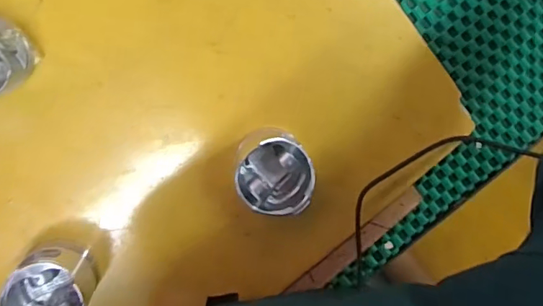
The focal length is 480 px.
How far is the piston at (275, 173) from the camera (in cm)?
45.7
